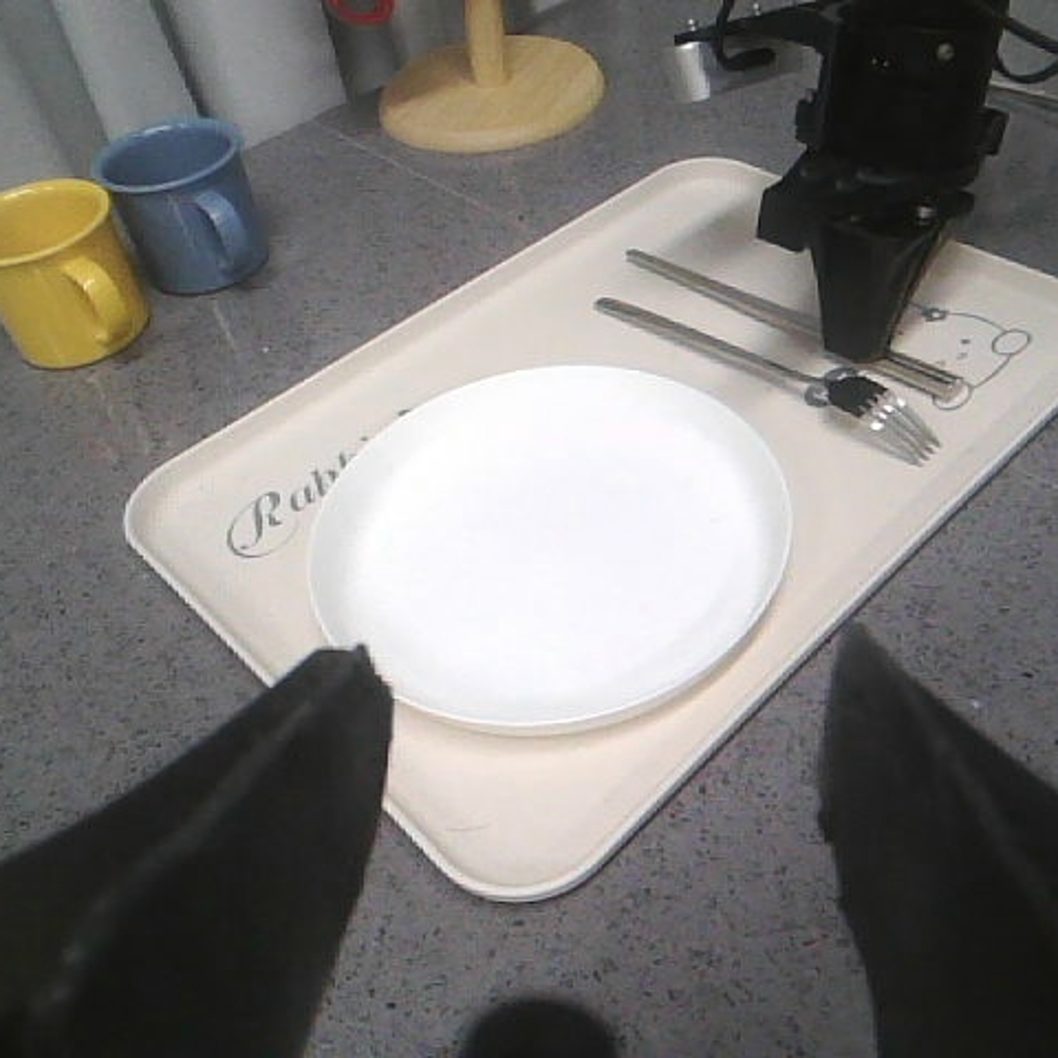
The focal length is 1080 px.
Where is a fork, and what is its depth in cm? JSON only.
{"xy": [895, 428], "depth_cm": 45.4}
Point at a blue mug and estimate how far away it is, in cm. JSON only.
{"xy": [175, 175], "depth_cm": 58.2}
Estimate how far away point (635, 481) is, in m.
0.446
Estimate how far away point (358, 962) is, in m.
0.320
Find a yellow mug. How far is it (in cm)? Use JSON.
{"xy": [42, 252], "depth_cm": 49.9}
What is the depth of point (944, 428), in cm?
45.6
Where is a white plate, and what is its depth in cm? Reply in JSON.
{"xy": [556, 541], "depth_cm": 42.6}
